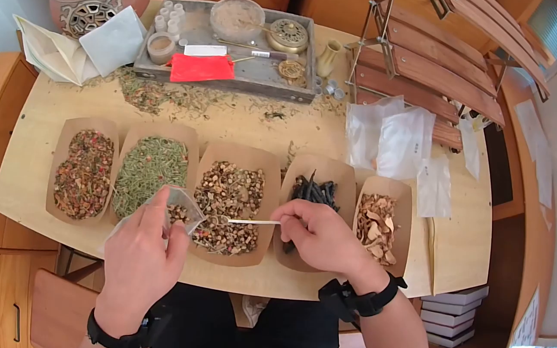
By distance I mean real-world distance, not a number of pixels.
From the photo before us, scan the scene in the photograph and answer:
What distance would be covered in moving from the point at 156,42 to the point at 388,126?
0.429 m

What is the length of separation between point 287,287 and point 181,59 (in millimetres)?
397

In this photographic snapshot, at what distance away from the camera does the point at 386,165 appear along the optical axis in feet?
1.409

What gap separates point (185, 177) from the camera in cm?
37.2

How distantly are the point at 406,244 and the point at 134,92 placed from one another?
537 mm

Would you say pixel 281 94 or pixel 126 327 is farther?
pixel 281 94

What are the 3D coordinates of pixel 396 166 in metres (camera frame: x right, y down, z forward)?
(0.210, -0.008, 0.437)

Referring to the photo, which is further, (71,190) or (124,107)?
(124,107)

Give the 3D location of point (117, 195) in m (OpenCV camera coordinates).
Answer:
(-0.224, 0.037, 0.327)

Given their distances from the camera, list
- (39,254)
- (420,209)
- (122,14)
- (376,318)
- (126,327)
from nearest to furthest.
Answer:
(126,327)
(376,318)
(122,14)
(420,209)
(39,254)

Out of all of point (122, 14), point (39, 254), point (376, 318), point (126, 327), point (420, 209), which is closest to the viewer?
point (126, 327)

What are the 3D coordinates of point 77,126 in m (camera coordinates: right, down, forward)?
(-0.323, -0.071, 0.338)

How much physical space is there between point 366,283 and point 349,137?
0.783ft

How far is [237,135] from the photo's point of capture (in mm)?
417

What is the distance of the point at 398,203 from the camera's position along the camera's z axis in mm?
443

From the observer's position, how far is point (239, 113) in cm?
43.0

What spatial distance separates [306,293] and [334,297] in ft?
0.254

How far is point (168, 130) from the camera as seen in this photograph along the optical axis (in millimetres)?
386

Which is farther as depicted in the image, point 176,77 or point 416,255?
point 416,255

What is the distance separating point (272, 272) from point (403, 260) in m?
0.222

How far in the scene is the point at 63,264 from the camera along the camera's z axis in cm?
84.9

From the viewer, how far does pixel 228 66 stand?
0.398 meters

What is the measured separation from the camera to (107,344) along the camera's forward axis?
201 millimetres
